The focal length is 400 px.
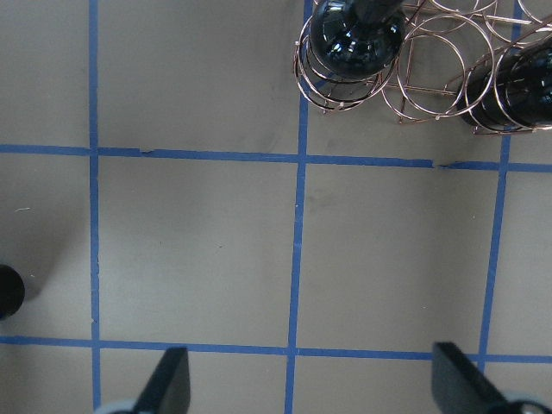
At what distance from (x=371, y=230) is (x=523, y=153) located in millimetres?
199

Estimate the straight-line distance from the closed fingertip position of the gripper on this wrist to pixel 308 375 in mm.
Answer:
377

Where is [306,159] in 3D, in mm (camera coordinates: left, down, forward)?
(-30, -52, 468)

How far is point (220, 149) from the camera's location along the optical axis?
18.37 inches

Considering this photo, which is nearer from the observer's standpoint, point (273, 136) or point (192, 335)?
point (273, 136)

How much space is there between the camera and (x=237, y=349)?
498mm

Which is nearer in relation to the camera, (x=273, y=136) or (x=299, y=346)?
(x=273, y=136)

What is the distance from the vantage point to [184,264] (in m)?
0.484

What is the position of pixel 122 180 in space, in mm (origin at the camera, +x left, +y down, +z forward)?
(188, -28, 471)

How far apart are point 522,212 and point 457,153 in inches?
4.24

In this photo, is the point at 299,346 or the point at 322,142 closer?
the point at 322,142

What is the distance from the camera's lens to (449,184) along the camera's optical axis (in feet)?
1.544

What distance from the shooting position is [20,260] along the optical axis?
484 mm

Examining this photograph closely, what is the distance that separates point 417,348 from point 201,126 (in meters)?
0.379

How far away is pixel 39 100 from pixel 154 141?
141mm

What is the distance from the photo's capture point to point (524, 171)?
468 millimetres

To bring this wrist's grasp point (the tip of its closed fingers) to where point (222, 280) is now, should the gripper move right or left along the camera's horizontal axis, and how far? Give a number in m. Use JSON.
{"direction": "left", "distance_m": 0.082}

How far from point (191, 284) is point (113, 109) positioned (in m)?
0.226

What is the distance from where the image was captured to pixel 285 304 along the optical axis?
0.490 meters

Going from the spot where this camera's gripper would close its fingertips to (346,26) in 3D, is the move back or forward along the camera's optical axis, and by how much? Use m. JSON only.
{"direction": "forward", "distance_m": 0.121}

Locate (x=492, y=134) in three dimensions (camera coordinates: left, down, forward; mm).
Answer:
(-228, -75, 429)

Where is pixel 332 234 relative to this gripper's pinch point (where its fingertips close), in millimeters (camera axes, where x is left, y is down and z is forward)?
(-51, -24, 319)

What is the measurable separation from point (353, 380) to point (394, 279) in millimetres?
141

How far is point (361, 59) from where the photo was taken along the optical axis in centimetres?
29.3

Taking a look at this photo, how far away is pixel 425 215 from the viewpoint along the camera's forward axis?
475mm
